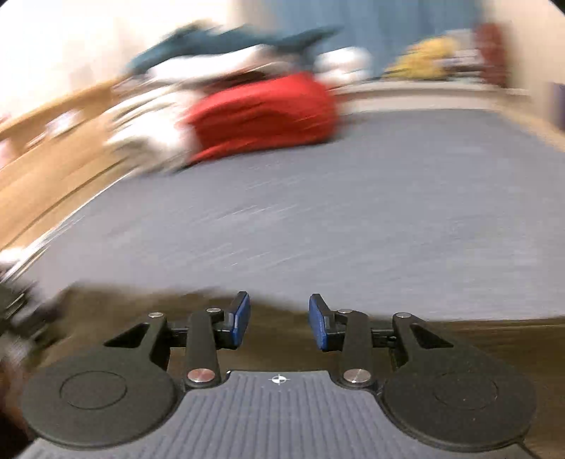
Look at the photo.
> Of the point at (x=470, y=75) and the point at (x=447, y=198), which has the smaller depth?
The point at (x=447, y=198), I think.
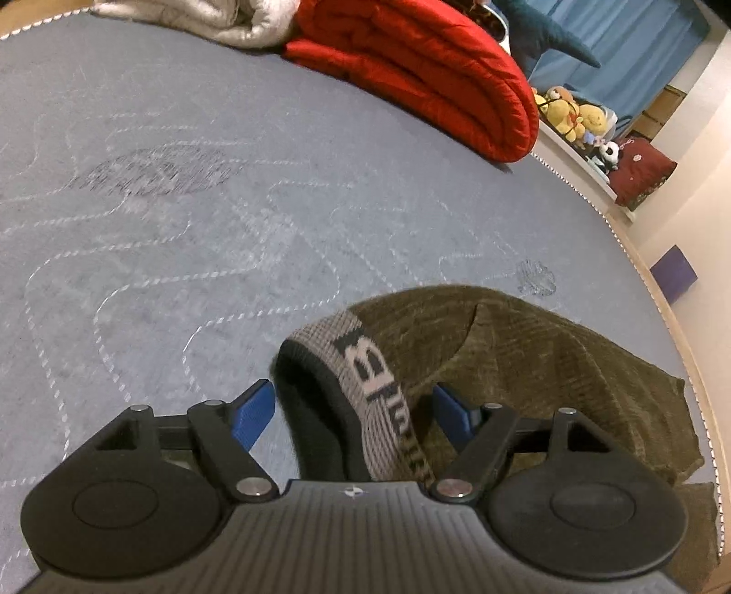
> Of the point at (x=534, y=430) and the point at (x=234, y=138), which has the smaller depth?
The point at (x=534, y=430), I think.
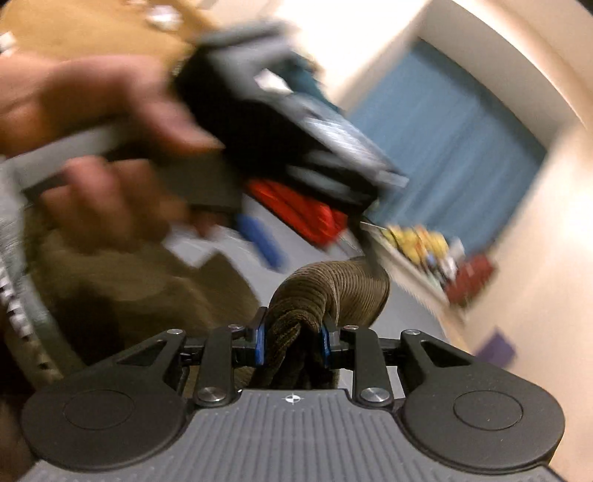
> Of the point at (x=322, y=23) and the point at (x=472, y=85), which has the smaller depth?
The point at (x=322, y=23), I think.
